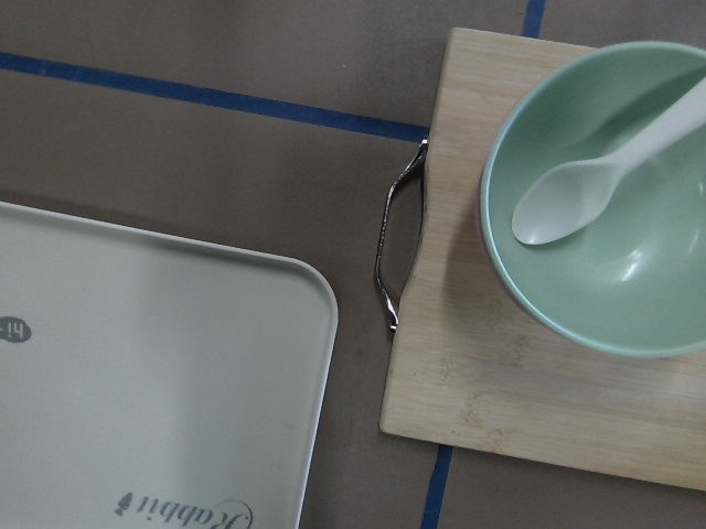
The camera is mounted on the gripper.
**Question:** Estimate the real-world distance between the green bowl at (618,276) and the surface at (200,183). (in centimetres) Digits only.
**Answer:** 24.5

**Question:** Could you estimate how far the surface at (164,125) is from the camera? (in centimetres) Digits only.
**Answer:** 31.4

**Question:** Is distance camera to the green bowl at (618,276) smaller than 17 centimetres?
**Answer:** no

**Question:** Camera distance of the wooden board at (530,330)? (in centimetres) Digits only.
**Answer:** 29.5

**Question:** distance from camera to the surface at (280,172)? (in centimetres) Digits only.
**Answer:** 31.2

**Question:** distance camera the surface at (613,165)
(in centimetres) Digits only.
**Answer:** 24.0

